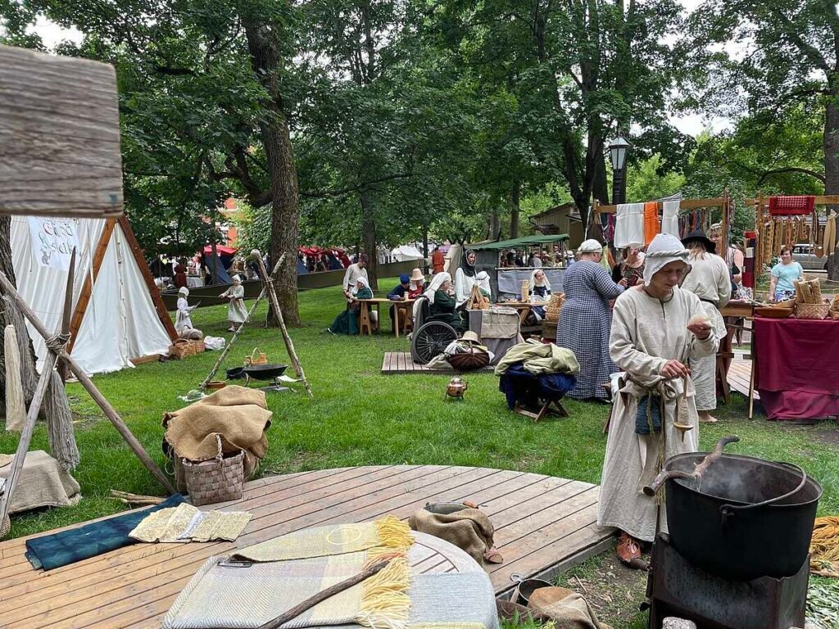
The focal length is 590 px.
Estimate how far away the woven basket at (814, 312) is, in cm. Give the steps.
Edges: (795, 311), (829, 311)
Physical size ≈ 34.9 cm
Size in the image = 829 - 795 = 34 px
Distance = focal length * physical size / size in the image = 590 * 34.9 / 34 = 605.6 cm
